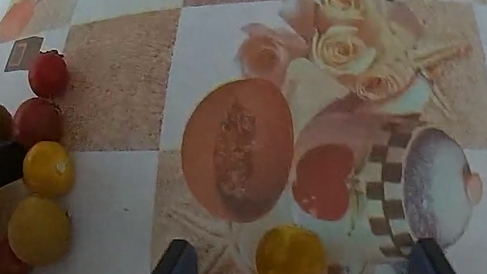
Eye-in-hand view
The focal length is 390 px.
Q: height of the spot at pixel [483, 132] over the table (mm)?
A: 0mm
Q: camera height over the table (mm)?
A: 130mm
